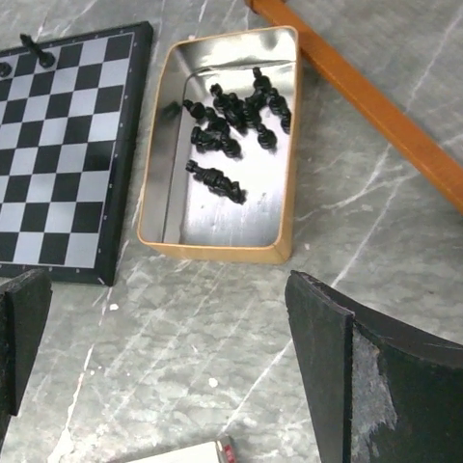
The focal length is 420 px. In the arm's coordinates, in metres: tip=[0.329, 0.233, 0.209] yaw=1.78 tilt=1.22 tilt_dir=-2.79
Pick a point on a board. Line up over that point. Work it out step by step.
Board: at (32, 164)
Where the gripper would land: (269, 331)
Error right in the image ~ -0.239 m
Error up in the image ~ 0.179 m
Image right, in the arm's axes = (cos(yaw), sin(yaw)) = (cos(1.78), sin(1.78)) = (-0.208, 0.978)
Image up, in the arm's axes = (-sin(yaw), cos(yaw)) = (-0.978, -0.208)
Move = error right * image right + error up * image up = -0.239 * (-0.208, 0.978) + 0.179 * (-0.978, -0.208) = (-0.125, -0.271) m
Target = tip + move = (0.329, 0.233) + (-0.125, -0.271) = (0.204, -0.038) m
Length of the move = sqrt((-0.125)**2 + (-0.271)**2) = 0.298 m
Lined up before the move (within 0.02 m)? 0.298 >= 0.02, so no
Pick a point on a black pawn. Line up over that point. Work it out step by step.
Black pawn: at (46, 58)
Where the gripper would land: (269, 331)
Error right in the image ~ -0.228 m
Error up in the image ~ 0.306 m
Image right, in the arm's axes = (cos(yaw), sin(yaw)) = (cos(1.78), sin(1.78)) = (-0.208, 0.978)
Image up, in the arm's axes = (-sin(yaw), cos(yaw)) = (-0.978, -0.208)
Move = error right * image right + error up * image up = -0.228 * (-0.208, 0.978) + 0.306 * (-0.978, -0.208) = (-0.252, -0.287) m
Target = tip + move = (0.329, 0.233) + (-0.252, -0.287) = (0.077, -0.054) m
Length of the move = sqrt((-0.252)**2 + (-0.287)**2) = 0.382 m
Lined up before the move (within 0.02 m)? 0.382 >= 0.02, so no
